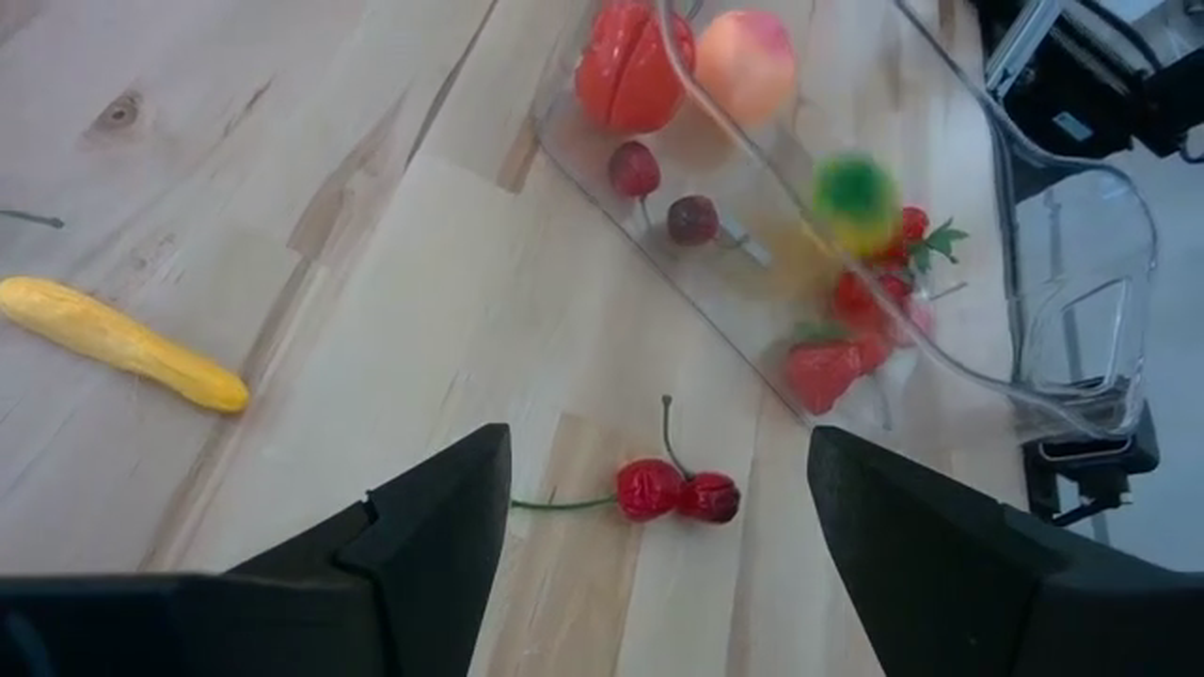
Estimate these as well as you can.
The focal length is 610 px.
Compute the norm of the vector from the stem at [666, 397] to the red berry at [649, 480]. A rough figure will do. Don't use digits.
Forty-five millimetres
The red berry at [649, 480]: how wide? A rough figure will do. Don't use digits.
Twenty-three millimetres
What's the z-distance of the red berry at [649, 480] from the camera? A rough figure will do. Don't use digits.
Two hundred seventeen millimetres
